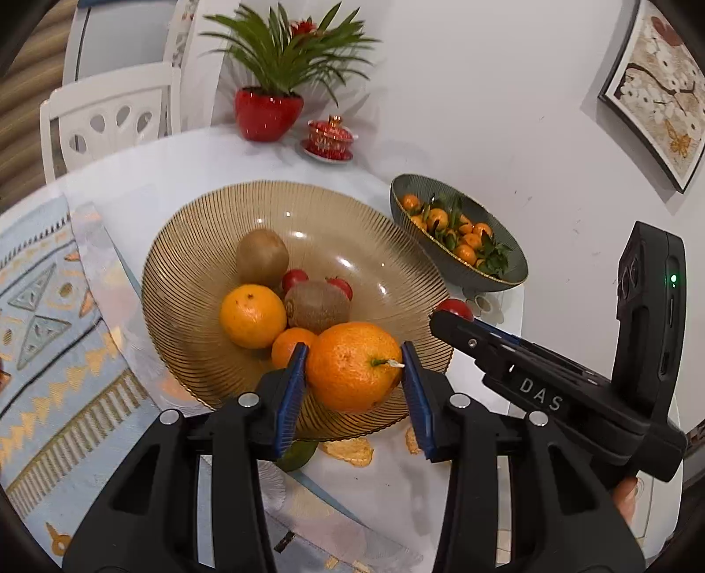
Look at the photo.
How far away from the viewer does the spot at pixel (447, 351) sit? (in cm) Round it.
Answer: 21 cm
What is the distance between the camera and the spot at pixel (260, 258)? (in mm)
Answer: 238 mm
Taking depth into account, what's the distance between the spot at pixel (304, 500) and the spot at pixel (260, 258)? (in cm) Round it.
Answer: 21 cm
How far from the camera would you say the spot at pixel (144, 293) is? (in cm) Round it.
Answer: 15 cm
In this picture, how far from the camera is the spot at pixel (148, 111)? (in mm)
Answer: 406 mm
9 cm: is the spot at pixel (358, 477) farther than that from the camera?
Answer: yes
